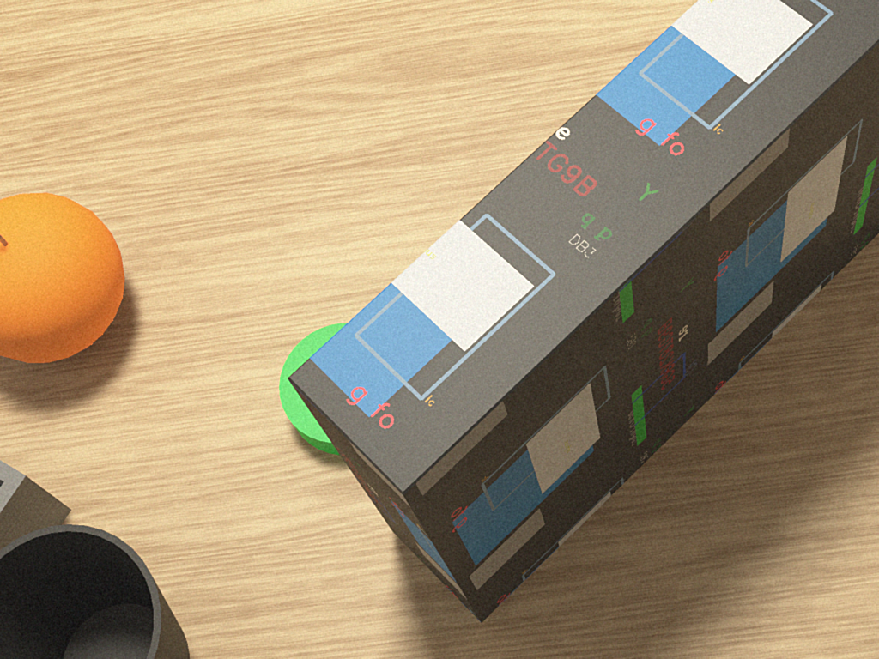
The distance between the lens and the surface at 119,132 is 82.8 cm.
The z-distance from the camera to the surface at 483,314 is 53.2 cm.
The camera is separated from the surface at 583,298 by 52.8 cm.
